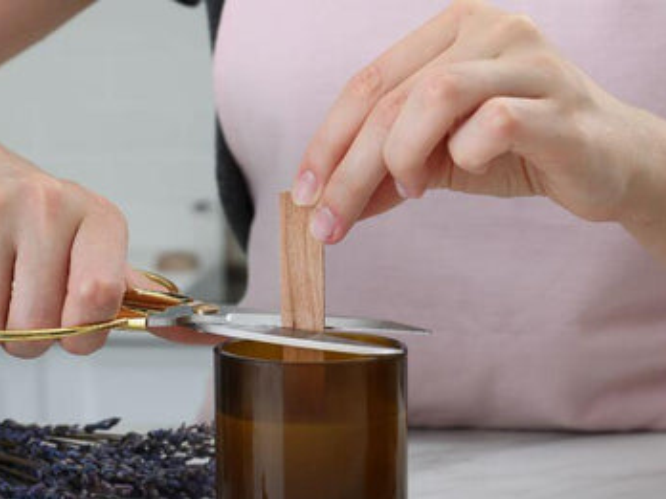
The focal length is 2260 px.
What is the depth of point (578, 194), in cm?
91.1
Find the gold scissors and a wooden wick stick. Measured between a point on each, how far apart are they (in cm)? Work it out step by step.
Gold scissors: at (188, 318), depth ≈ 92.9 cm
Wooden wick stick: at (299, 268), depth ≈ 91.2 cm
Gap across the image ≈ 4.9 cm
Depth gap = 92.9 - 91.2 = 1.7 cm
Straight-line distance = √(gap across the image² + depth gap²) = √(4.9² + 1.7²) = 5.2 cm
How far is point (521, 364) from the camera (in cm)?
124.8
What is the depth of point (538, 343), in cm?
125.3
